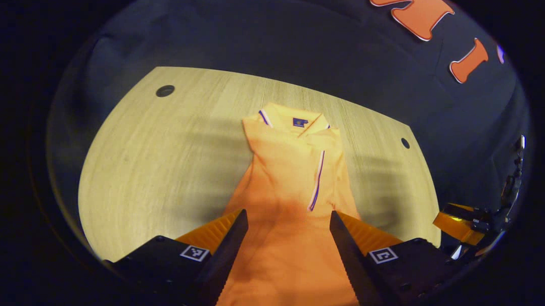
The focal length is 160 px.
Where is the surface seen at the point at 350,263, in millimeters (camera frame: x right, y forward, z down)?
(49, 75, 87)

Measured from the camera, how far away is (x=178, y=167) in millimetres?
255

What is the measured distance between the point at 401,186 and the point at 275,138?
36.6cm

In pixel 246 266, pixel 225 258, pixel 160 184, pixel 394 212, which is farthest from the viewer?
pixel 394 212

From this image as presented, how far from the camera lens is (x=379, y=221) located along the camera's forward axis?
0.864ft

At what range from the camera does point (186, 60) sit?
37.1cm

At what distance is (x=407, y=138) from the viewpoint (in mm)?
469

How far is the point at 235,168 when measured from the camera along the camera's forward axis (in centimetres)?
28.0

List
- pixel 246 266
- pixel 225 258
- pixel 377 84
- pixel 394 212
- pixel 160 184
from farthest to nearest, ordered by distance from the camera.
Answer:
1. pixel 377 84
2. pixel 394 212
3. pixel 160 184
4. pixel 246 266
5. pixel 225 258

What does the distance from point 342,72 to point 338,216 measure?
0.427 meters

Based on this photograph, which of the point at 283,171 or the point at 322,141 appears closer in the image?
the point at 283,171

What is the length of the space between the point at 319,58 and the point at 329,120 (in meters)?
0.195

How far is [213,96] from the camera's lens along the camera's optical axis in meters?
0.370

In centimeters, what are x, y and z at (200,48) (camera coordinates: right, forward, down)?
(-21.8, 33.5, -33.0)

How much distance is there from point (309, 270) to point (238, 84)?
1.689ft

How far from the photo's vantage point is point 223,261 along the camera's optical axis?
8.1 centimetres

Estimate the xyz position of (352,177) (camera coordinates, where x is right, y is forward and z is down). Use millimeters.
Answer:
(171, 315, 63)

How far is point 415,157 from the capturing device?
1.371 ft

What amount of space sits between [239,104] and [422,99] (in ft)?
2.089

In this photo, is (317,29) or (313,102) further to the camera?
(313,102)

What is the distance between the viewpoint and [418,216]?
0.280 meters

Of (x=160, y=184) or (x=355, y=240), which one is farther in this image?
(x=160, y=184)

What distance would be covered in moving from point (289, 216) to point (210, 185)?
144 millimetres
